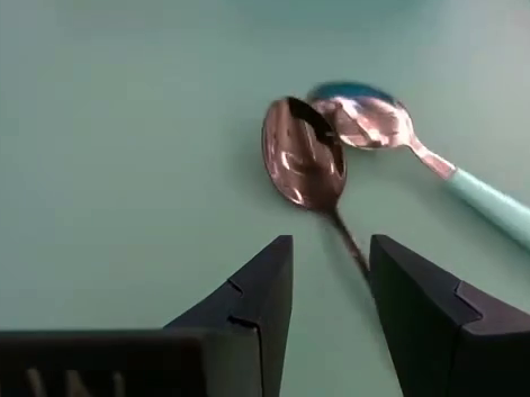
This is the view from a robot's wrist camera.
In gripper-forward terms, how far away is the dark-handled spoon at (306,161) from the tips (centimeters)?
Approximately 6.5 centimeters
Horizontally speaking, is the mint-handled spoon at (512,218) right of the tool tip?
Yes
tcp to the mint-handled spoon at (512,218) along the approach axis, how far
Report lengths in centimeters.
Approximately 6.3 centimeters
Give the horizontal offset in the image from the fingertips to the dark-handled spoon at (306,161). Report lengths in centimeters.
Left by 1.1 centimeters
